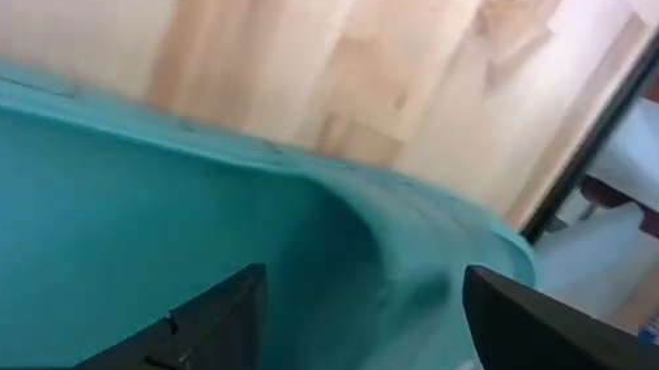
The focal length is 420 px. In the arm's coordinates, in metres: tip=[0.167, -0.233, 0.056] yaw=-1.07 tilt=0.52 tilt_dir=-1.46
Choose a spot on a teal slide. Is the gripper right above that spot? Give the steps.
Teal slide: pixel (103, 231)
Going straight down, the gripper lands at: (304, 213)
Error right in the picture ~ -0.059 m
Error up in the picture ~ 0.000 m
Picture right, in the arm's axes = (cos(yaw), sin(yaw)) = (cos(-1.07), sin(-1.07)) = (0.480, -0.877)
Picture up, in the arm's axes = (-sin(yaw), cos(yaw)) = (0.877, 0.480)
Move = error right * picture right + error up * picture up = -0.059 * (0.480, -0.877) + 0.000 * (0.877, 0.480) = (-0.028, 0.052) m
Goal = tip + move = (0.167, -0.233) + (-0.028, 0.052) = (0.139, -0.181) m
Length of the move = sqrt((-0.028)**2 + 0.052**2) = 0.059 m
Lined up (within 0.02 m)? 0.059 >= 0.02, so no
